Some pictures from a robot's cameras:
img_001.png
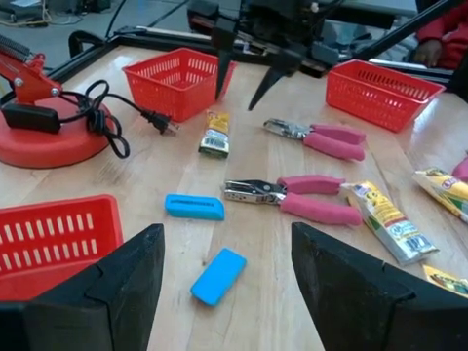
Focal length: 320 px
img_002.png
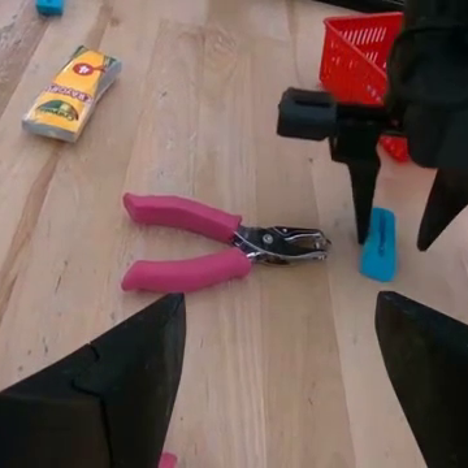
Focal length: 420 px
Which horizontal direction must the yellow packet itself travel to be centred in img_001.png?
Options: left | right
left
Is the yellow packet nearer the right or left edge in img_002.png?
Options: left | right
left
